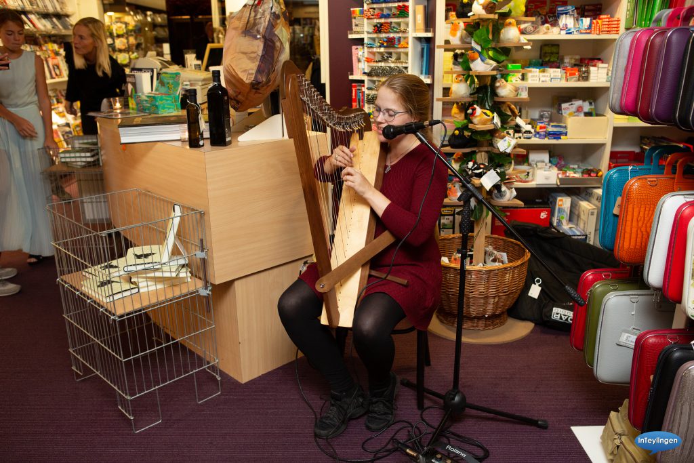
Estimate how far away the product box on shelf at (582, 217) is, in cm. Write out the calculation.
Opposite edges: (573, 196), (592, 244)
True size: about 31.9 cm
Size in pixels = sqrt((592 - 573)^2 + (244 - 196)^2) = 52 px
Focal length: about 580 px
Depth = focal length * true size / size in pixels = 580 * 31.9 / 52 = 355.8 cm
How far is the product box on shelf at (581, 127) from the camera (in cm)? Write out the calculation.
Opposite edges: (554, 121), (609, 121)
True size: about 34.5 cm
Size in pixels = 609 - 554 = 55 px
Depth = focal length * true size / size in pixels = 580 * 34.5 / 55 = 363.8 cm
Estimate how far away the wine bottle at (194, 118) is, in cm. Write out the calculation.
Opposite edges: (191, 88), (196, 148)
True size: about 22.1 cm
Size in pixels = sqrt((196 - 191)^2 + (148 - 88)^2) = 60 px
Depth = focal length * true size / size in pixels = 580 * 22.1 / 60 = 213.6 cm
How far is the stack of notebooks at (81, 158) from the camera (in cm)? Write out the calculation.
Opposite edges: (58, 160), (100, 156)
True size: about 22.9 cm
Size in pixels = sqrt((100 - 58)^2 + (160 - 156)^2) = 42 px
Depth = focal length * true size / size in pixels = 580 * 22.9 / 42 = 316.2 cm
